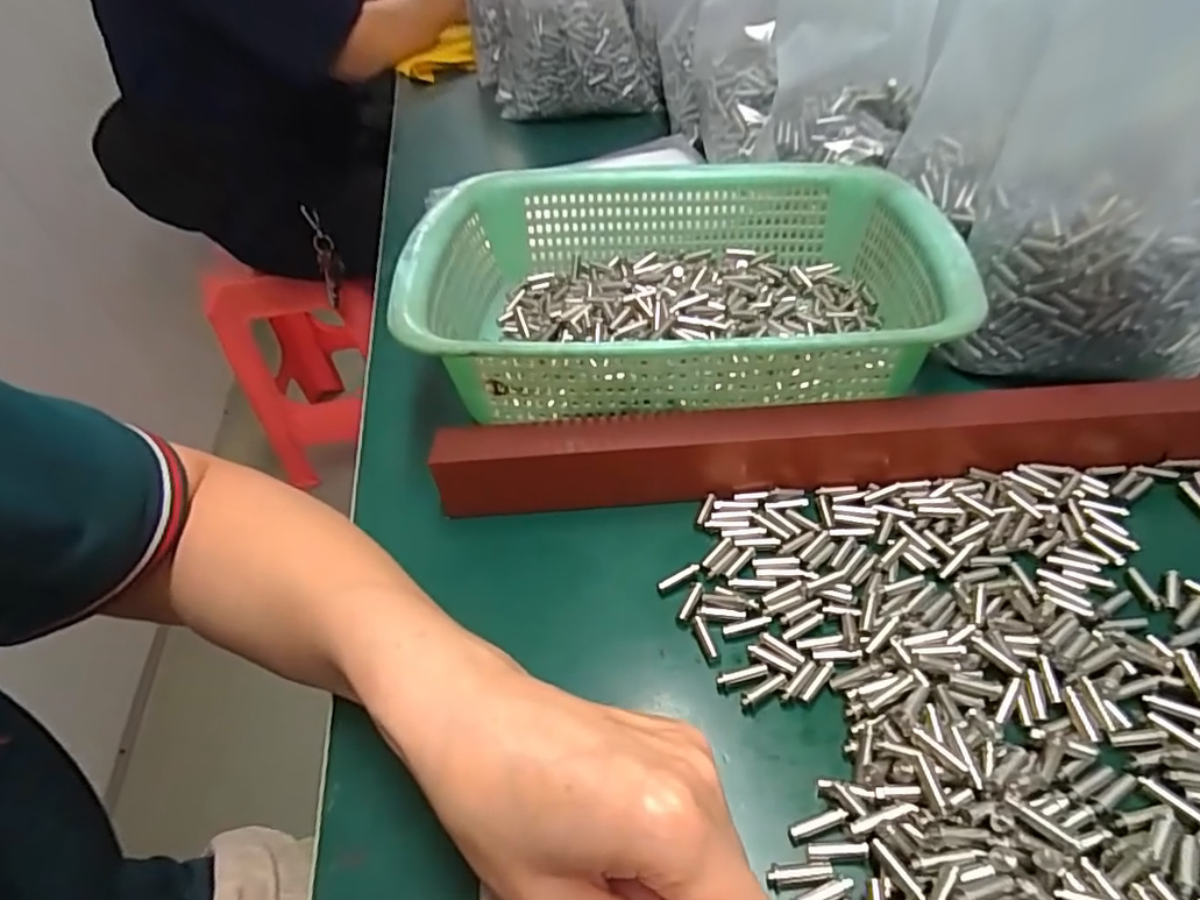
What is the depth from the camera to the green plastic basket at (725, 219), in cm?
40.1
